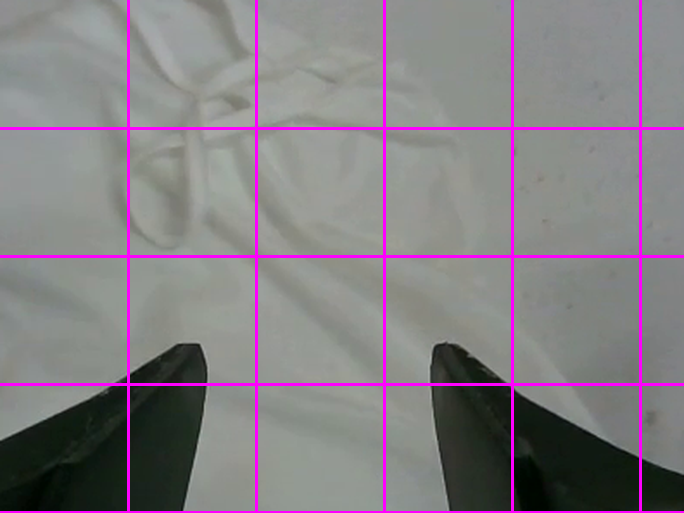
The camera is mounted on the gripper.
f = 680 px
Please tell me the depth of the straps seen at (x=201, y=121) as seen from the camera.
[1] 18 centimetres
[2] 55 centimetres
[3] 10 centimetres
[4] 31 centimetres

4

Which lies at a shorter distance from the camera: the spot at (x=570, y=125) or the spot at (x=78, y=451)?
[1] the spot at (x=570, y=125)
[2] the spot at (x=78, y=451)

2

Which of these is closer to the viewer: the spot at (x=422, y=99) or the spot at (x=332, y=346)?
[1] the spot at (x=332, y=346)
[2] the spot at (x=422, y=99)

1

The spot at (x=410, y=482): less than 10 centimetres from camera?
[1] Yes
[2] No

2

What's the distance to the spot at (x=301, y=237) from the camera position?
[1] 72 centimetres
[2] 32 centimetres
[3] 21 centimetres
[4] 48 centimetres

2

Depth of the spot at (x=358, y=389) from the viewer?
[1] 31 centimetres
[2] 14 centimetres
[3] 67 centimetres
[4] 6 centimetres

1

